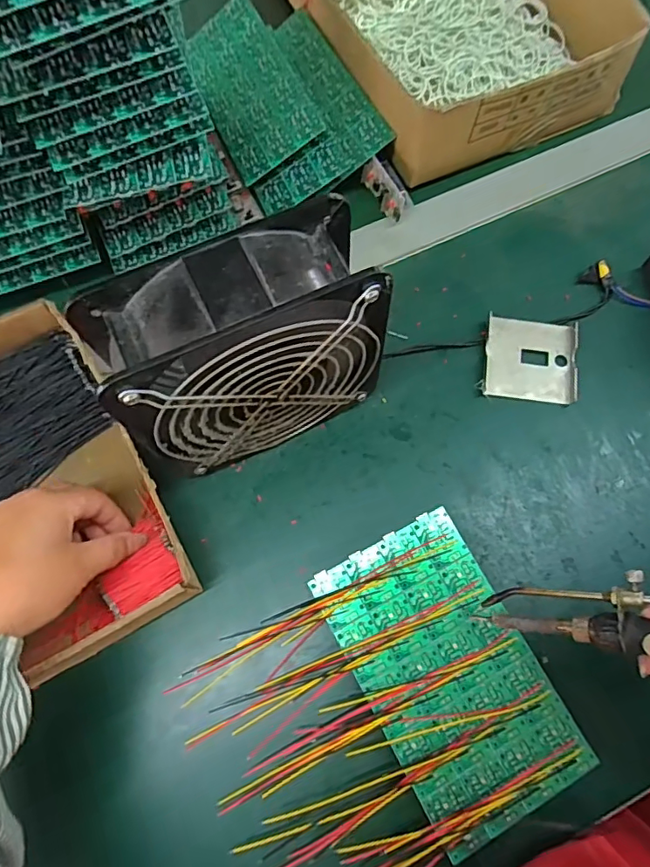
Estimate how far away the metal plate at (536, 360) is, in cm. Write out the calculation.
Edges: (485, 360), (576, 360)
Actual size ≈ 6.9 cm
Size in the image = 576 - 485 = 91 px
Focal length ≈ 510 px
Distance = focal length × actual size / size in the image = 510 × 6.9 / 91 = 38.7 cm
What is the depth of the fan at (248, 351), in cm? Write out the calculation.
Edges: (99, 401), (393, 282)
Actual size ≈ 19.1 cm
Size in the image = √((393 - 99)² + (401 - 282)²) = 317 px
Distance = focal length × actual size / size in the image = 510 × 19.1 / 317 = 30.7 cm
